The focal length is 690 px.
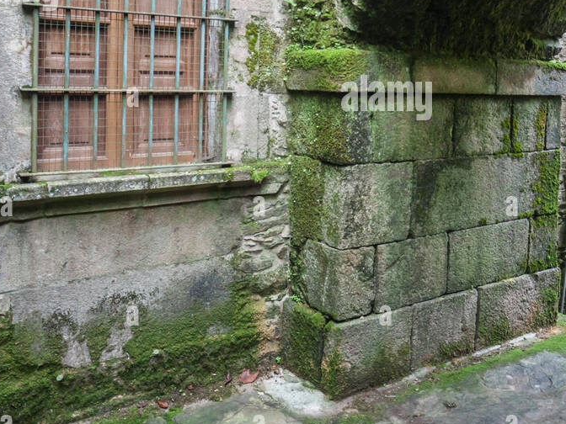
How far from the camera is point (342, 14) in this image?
3.98 m

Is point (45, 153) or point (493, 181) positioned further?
point (493, 181)

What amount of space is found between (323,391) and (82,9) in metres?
2.57

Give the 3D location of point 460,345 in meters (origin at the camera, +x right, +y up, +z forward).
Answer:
(1.23, -0.92, 4.74)

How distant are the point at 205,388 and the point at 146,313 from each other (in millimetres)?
624

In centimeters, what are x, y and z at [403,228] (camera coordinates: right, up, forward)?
(76, -11, 434)

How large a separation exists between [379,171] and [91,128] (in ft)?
5.43

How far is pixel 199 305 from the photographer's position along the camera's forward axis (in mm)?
4320

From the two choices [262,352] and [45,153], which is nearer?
[45,153]

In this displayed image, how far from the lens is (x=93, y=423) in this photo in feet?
13.2

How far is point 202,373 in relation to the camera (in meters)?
4.38

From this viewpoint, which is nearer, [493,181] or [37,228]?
[37,228]

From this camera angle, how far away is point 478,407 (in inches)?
161

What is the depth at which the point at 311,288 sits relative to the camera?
444 cm

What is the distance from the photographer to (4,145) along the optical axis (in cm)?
361

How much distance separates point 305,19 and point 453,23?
95 cm

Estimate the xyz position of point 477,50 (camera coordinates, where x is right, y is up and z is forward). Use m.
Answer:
(1.31, 1.08, 4.43)

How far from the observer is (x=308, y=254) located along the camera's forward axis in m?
4.44

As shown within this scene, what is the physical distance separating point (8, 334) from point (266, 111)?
1.87 meters

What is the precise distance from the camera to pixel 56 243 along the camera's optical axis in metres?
3.80

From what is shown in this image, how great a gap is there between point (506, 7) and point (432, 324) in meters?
2.17
